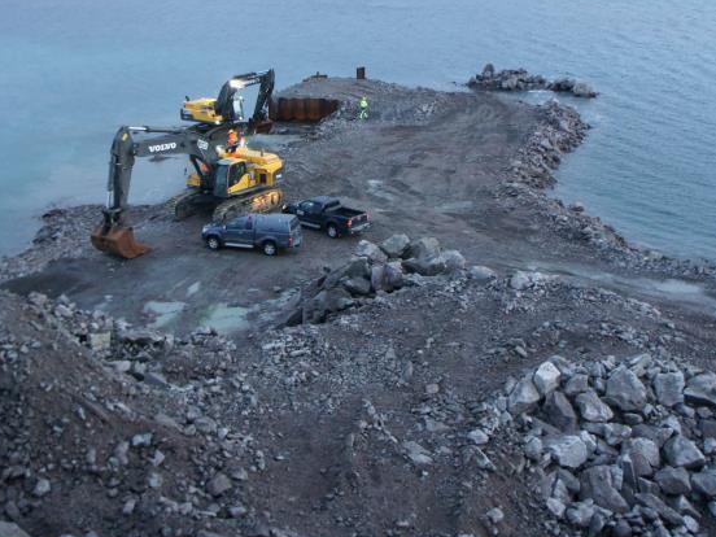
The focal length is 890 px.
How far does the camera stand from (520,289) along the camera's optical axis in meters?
20.7

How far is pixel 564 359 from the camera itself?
17.2m

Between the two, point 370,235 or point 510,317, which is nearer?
point 510,317

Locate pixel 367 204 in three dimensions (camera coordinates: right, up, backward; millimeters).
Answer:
(349, 2398, -33151)

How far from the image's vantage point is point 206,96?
192ft

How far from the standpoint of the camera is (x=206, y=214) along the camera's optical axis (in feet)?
101

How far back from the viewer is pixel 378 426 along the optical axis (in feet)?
50.8

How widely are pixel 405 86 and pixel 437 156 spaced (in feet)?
66.0

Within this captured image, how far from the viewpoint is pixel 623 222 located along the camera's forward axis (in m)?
35.8

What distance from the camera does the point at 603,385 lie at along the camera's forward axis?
1643 centimetres

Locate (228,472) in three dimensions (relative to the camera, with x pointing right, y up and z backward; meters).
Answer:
(-2.03, -3.20, -14.01)

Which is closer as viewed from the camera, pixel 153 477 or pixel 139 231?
pixel 153 477

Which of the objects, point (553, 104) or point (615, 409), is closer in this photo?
point (615, 409)

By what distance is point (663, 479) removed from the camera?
1466 cm

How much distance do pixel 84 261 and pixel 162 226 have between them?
12.1 feet

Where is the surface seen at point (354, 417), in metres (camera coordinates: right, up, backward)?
(-0.07, -2.60, -15.84)

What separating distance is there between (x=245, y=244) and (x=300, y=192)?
7.45 metres

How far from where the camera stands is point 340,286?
72.1 ft

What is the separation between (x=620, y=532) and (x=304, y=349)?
741 cm

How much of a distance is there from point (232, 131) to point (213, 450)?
17768 mm

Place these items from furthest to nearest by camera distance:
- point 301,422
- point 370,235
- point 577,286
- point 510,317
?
point 370,235, point 577,286, point 510,317, point 301,422

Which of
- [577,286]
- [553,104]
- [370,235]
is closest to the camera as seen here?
[577,286]

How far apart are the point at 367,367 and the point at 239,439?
3.74 m
